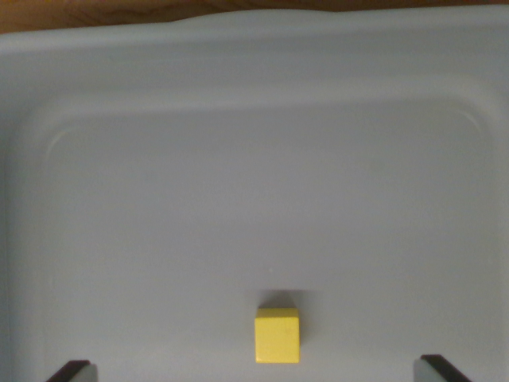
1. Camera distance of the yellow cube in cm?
46.5
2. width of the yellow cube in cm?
4.2
